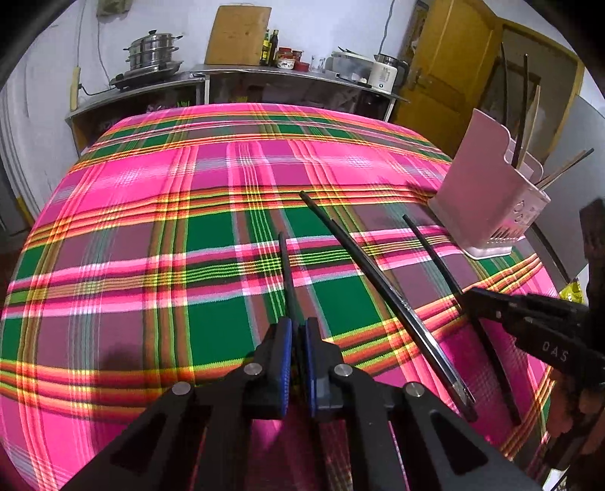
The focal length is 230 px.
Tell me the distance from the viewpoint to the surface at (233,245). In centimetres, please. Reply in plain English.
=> 15.7 centimetres, roughly.
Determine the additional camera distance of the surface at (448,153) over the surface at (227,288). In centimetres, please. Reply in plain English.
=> By about 144.7 centimetres.
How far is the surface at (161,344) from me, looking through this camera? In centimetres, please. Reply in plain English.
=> Its depth is about 10.6 centimetres.
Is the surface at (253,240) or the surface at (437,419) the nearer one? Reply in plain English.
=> The surface at (437,419) is closer.
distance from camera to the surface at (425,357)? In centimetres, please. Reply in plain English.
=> 13.0 centimetres, roughly.
